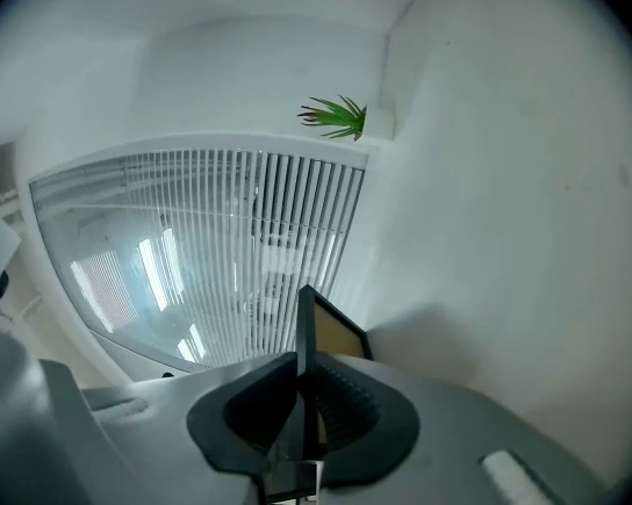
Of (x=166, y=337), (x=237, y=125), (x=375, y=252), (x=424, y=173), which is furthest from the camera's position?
(x=166, y=337)

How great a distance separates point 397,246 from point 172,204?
20.98 inches

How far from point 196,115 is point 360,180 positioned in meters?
0.392

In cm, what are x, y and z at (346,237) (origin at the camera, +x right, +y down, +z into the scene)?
(7.8, -3.9, 44.2)

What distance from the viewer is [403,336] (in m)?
0.141

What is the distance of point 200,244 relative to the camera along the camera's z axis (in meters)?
0.439

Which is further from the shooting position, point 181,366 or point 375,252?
point 181,366

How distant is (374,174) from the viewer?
0.289 meters

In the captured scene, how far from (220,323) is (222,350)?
0.631 feet

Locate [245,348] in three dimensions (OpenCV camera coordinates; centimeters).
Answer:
(-29.6, 40.7, 64.3)

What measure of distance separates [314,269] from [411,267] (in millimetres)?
342

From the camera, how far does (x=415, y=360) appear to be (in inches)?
4.57

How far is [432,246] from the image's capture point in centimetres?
13.1

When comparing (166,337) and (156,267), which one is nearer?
(156,267)

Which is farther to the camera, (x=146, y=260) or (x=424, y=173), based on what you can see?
(x=146, y=260)

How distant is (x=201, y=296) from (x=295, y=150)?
1.754 ft

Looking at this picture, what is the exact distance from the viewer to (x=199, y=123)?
288mm

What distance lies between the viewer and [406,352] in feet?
0.428

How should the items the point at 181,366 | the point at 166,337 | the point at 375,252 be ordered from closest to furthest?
1. the point at 375,252
2. the point at 166,337
3. the point at 181,366

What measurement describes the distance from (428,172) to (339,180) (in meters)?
0.257

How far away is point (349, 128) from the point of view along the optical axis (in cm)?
24.0

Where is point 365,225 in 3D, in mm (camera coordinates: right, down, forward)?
(88, -48, 307)

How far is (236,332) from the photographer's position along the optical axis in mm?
597
